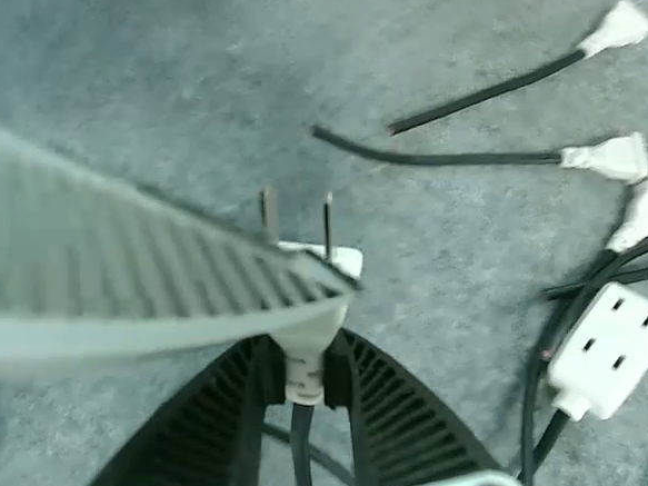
1. I need to know: is the outlet socket at (610, 349) nearer the camera than the two-prong plug at (307, 376) is?
no
2. Distance of the grey worktop at (145, 67) from camera < 46 cm?
yes
3. Along the viewing direction, how far away is the point at (507, 424)? I need it in cm. Roughly is fine.
20 cm
4. How far does the point at (531, 52) lie from the point of view of this shot? I need it in cm. Roughly is fine.
26 cm
5. What's the distance to the point at (487, 357) from the camera position? I need it in cm. Roughly is fine.
21 cm
6. How far does the point at (199, 105) lie from the point of view of this shot? I need it in cm. Roughly is fine.
24 cm
7. The point at (219, 154): more than 30 cm from the lens or not?
no
8. The point at (16, 447) nearer to the lens than the point at (491, 65)?
yes
